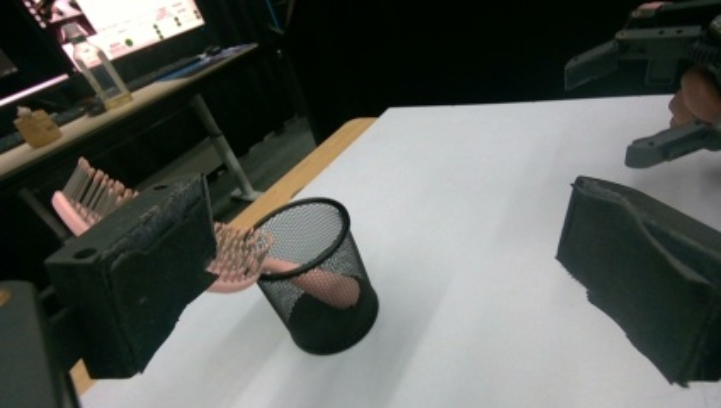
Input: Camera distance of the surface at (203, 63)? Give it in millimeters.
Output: 1399 mm
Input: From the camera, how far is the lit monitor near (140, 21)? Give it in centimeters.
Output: 147.1 cm
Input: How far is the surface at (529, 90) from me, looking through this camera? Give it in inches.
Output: 43.2 in
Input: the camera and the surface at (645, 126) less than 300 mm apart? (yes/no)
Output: no
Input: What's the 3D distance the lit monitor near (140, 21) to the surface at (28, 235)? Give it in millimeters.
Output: 910 mm
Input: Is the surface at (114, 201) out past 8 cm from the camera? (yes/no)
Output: yes
